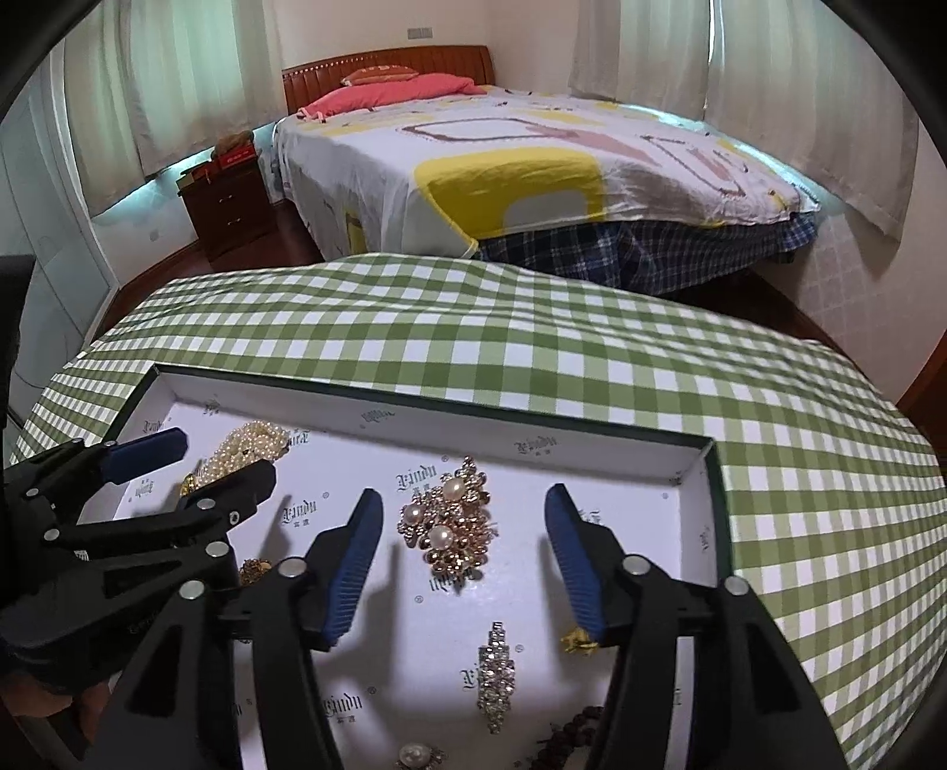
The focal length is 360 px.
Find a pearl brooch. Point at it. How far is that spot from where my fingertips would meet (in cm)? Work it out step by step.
Where the fingertips would meet: pixel (463, 506), depth: about 12.9 cm
Pearl brooch: pixel (445, 519), depth: about 13.3 cm
Forward = object depth - fingertip depth = 13.3 - 12.9 = 0.4 cm
Right of the fingertips: about -0.7 cm
Down from the fingertips: about 0.6 cm
Total distance = sqrt(forward^2 + right^2 + down^2) = sqrt(0.4^2 + (-0.7)^2 + 0.6^2) = 1.0 cm
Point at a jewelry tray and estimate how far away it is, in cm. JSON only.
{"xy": [399, 680], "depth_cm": 10.8}
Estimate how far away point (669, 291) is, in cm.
54.3
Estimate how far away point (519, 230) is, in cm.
33.9
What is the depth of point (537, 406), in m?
0.182
